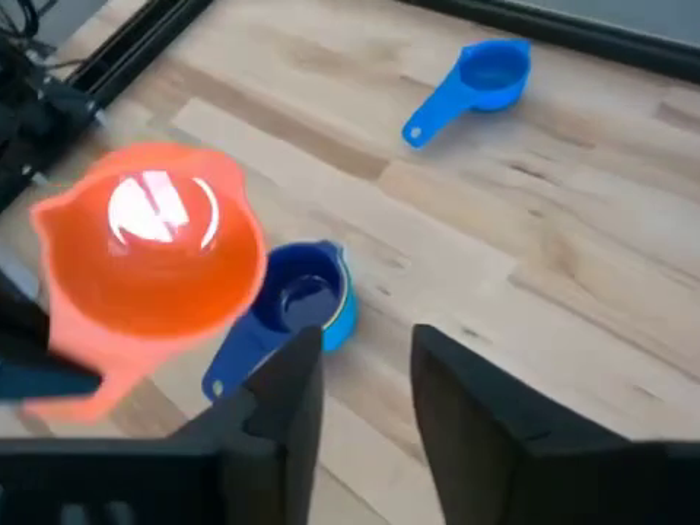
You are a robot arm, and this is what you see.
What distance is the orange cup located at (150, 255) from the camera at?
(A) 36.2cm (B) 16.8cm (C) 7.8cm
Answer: (B)
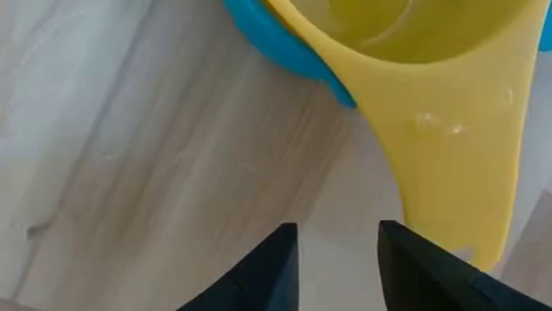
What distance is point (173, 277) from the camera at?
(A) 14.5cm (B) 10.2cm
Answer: (A)
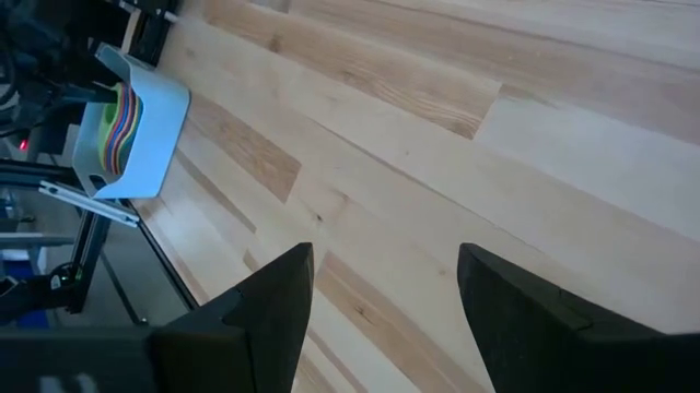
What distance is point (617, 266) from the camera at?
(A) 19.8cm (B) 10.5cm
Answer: (A)
